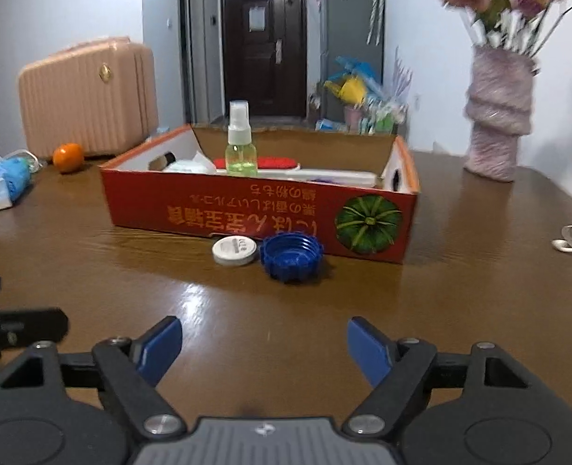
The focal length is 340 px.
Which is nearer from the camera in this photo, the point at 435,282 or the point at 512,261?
the point at 435,282

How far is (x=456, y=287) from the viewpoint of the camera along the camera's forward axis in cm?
28.6

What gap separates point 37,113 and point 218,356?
706 mm

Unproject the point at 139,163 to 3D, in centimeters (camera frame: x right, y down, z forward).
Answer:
(-18.5, -8.9, 41.0)

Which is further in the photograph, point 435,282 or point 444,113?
point 444,113

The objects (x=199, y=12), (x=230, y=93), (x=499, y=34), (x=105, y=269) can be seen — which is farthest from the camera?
(x=230, y=93)

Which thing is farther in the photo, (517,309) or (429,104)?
(429,104)

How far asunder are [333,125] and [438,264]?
2897 mm

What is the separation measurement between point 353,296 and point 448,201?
26.9 cm

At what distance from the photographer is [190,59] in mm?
3594

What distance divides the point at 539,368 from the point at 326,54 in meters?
3.133

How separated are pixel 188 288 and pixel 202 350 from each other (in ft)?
0.242

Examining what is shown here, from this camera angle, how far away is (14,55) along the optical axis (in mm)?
2390

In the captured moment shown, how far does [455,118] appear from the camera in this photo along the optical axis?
1263 mm

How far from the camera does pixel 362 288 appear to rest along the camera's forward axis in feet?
0.942

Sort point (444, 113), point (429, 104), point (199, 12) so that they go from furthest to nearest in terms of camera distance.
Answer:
point (199, 12) > point (429, 104) > point (444, 113)

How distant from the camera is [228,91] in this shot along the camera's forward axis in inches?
186.06

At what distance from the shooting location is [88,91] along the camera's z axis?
22.30 inches

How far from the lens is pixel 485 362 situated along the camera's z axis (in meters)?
0.077

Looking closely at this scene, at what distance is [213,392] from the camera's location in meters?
0.194

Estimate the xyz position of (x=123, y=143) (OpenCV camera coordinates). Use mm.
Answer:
(-321, -179, 620)

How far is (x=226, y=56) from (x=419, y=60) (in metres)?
3.553

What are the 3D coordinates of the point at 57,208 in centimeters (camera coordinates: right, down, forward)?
(-33.8, -3.8, 43.4)
